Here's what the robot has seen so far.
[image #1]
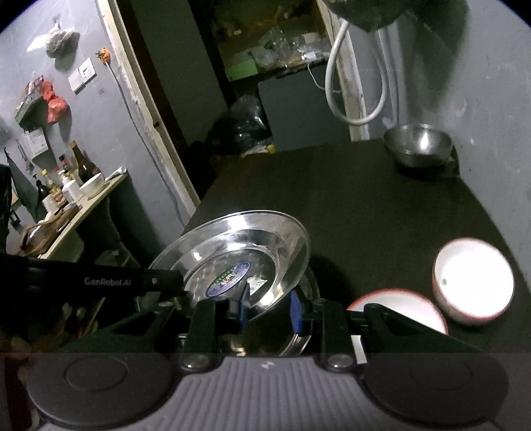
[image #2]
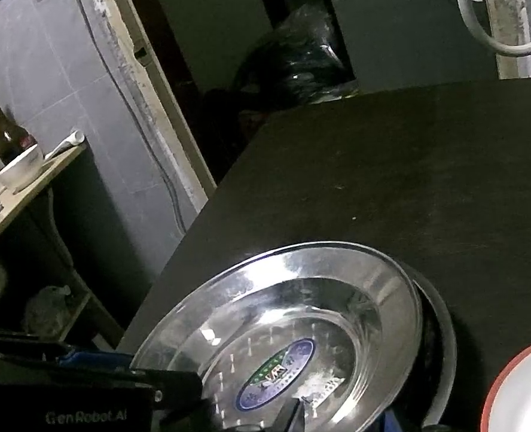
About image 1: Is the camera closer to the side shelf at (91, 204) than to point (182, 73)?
Yes.
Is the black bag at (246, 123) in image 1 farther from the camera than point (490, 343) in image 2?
Yes.
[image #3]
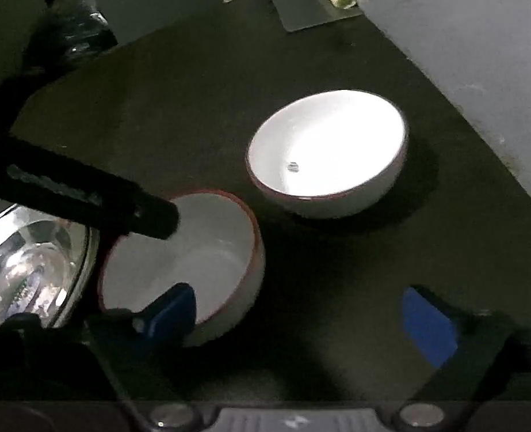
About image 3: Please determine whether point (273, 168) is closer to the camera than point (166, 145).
Yes.
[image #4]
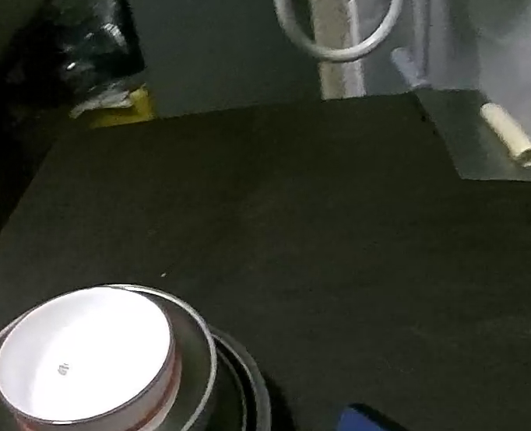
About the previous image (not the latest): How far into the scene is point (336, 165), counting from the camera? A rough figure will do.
23 centimeters.
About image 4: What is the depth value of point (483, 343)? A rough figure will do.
32 centimeters.
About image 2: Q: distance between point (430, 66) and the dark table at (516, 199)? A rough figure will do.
91 centimeters.
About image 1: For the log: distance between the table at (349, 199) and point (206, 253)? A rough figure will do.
23 centimeters.
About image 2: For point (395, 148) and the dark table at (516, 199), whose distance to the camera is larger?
Point (395, 148).
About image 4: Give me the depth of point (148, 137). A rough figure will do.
61 centimeters.
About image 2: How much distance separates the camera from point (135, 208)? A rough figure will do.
114 centimeters.
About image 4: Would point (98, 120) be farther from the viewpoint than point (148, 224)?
Yes.
